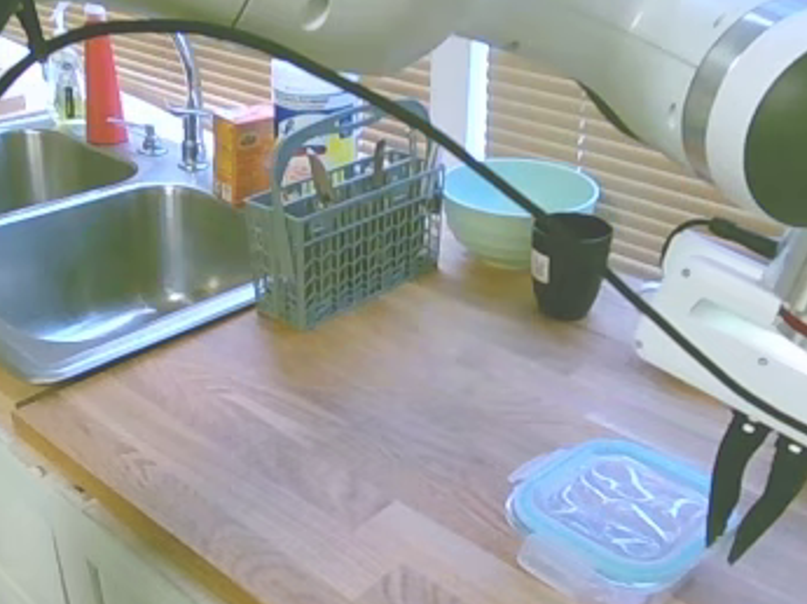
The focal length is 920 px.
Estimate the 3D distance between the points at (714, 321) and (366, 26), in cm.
31.7
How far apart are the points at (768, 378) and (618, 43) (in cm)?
20.3
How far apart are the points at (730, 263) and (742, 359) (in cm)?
5.5
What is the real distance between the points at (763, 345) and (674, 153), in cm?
13.6
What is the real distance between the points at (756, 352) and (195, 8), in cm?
36.7
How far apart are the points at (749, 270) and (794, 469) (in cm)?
11.6
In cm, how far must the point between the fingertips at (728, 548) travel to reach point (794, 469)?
7.8
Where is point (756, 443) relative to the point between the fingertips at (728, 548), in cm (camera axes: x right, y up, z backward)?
0.1, 7.0, 4.0
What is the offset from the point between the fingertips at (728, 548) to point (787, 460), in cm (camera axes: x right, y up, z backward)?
1.5, 6.2, 5.0
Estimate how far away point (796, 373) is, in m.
0.503
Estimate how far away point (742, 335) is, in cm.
52.0
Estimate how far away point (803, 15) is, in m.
0.377
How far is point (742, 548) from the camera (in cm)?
55.7
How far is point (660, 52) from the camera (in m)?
0.433
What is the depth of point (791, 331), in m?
0.502
